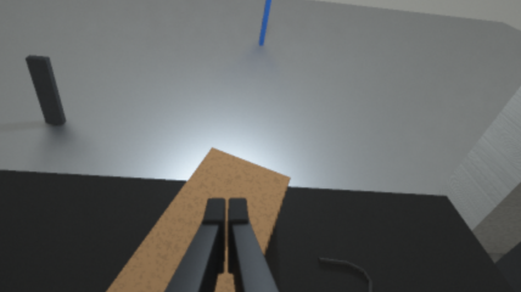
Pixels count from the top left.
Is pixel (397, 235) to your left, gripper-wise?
no
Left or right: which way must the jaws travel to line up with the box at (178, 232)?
Left!
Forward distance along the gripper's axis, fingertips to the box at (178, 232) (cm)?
About 12.5 centimetres.
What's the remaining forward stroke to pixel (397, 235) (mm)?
Looks like 235 millimetres.
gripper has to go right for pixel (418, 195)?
yes
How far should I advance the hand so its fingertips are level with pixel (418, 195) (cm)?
Looks like 29.4 centimetres.
